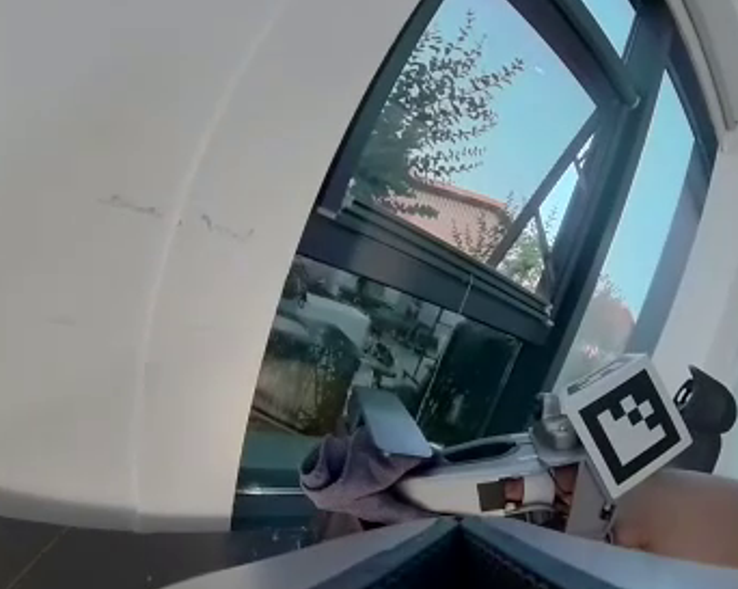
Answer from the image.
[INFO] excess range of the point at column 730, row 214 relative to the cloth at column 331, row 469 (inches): 32.2
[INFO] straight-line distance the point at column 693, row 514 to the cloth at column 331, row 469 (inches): 10.1
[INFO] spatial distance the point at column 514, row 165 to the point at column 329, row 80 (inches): 26.5
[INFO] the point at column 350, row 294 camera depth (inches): 28.9
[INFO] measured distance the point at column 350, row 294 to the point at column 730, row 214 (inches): 73.9
